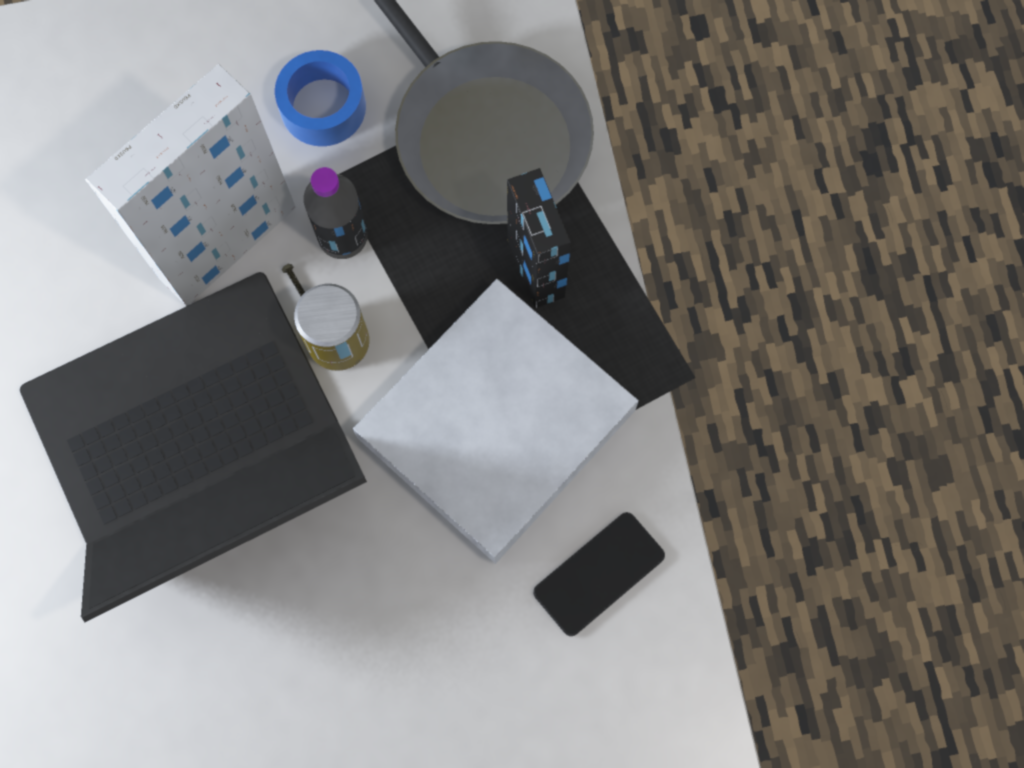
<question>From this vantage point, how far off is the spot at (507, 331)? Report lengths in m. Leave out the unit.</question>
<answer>1.62</answer>
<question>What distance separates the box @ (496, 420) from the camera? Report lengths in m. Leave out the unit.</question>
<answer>1.59</answer>
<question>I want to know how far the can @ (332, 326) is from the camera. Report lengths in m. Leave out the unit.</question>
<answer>1.56</answer>
